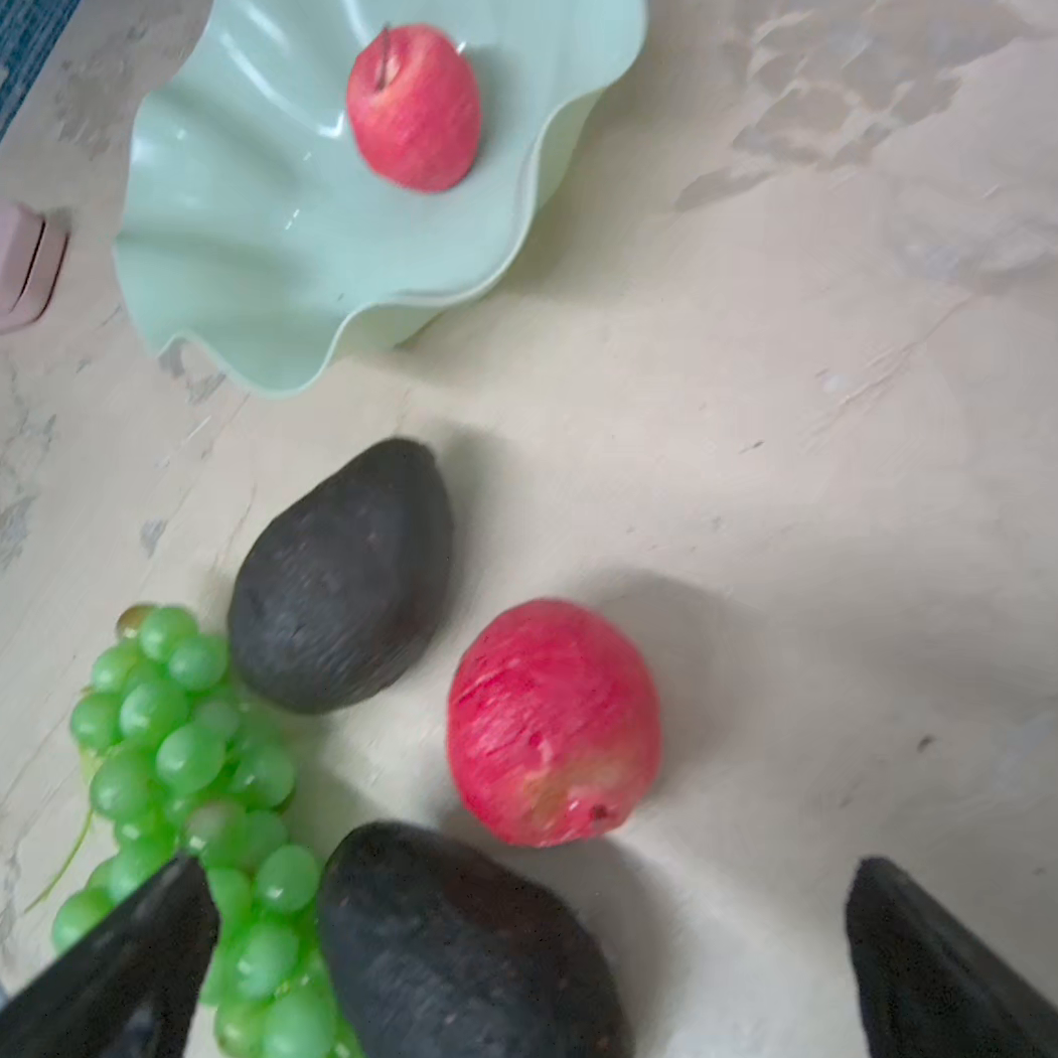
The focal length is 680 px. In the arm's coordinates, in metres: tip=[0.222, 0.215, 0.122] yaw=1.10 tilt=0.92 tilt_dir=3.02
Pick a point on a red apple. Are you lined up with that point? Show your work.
Red apple: at (415, 89)
Where the gripper would land if lowered straight down: (686, 857)
Gap right in the image ≈ -0.068 m
Gap up in the image ≈ 0.250 m
Image right, in the arm's axes = (cos(yaw), sin(yaw)) = (cos(1.10), sin(1.10)) = (0.454, 0.891)
Image up, in the arm's axes = (-sin(yaw), cos(yaw)) = (-0.891, 0.454)
Move = gap right * image right + gap up * image up = -0.068 * (0.454, 0.891) + 0.250 * (-0.891, 0.454) = (-0.254, 0.053) m
Goal = tip + move = (0.222, 0.215) + (-0.254, 0.053) = (-0.032, 0.268) m
Length of the move = sqrt((-0.254)^2 + 0.053^2) = 0.259 m
Lined up (within 0.02 m)? 0.259 >= 0.02, so no
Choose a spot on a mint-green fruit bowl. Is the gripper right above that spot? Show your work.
Mint-green fruit bowl: at (281, 261)
Where the gripper would land if lowered straight down: (686, 857)
Gap right in the image ≈ -0.162 m
Gap up in the image ≈ 0.235 m
Image right, in the arm's axes = (cos(yaw), sin(yaw)) = (cos(1.10), sin(1.10)) = (0.454, 0.891)
Image up, in the arm's axes = (-sin(yaw), cos(yaw)) = (-0.891, 0.454)
Move = gap right * image right + gap up * image up = -0.162 * (0.454, 0.891) + 0.235 * (-0.891, 0.454) = (-0.283, -0.038) m
Goal = tip + move = (0.222, 0.215) + (-0.283, -0.038) = (-0.061, 0.177) m
Length of the move = sqrt((-0.283)^2 + (-0.038)^2) = 0.286 m
Lined up (within 0.02 m)? 0.286 >= 0.02, so no
